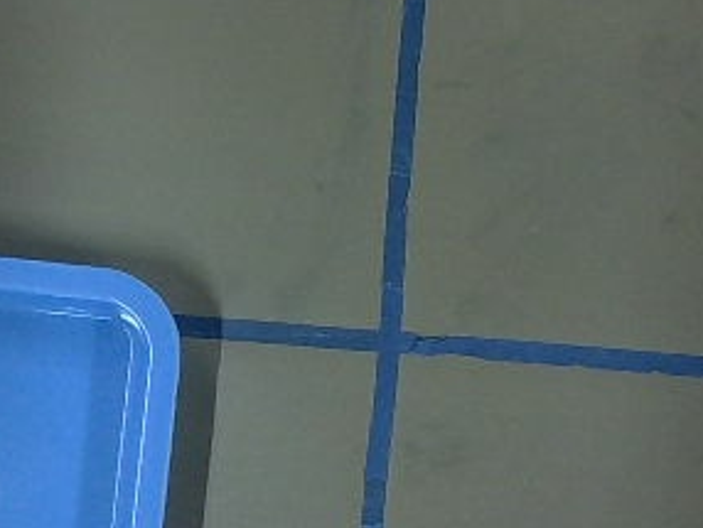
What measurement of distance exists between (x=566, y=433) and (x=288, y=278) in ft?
0.475

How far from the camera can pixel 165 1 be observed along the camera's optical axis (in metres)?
0.514

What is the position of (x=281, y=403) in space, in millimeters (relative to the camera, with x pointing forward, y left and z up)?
(524, 32, -63)

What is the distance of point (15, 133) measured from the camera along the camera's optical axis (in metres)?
0.516

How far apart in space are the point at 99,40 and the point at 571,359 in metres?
0.260

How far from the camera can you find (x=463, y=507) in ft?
1.732

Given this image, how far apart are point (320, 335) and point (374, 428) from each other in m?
0.049

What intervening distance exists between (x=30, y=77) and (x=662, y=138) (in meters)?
0.289

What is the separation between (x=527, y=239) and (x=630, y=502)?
5.06 inches

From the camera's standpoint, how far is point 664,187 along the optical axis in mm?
524

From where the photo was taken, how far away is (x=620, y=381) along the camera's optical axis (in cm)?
52.7

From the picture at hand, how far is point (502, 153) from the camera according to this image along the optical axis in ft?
1.709

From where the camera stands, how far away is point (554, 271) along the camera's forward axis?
1.719 feet

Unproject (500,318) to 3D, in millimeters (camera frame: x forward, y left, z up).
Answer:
(524, -68, -24)

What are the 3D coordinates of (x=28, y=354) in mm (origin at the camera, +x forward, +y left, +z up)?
(520, 147, -41)

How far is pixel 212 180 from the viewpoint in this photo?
0.518 metres

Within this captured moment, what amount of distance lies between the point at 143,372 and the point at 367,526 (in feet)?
0.409

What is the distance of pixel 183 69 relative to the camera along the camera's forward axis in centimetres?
51.6
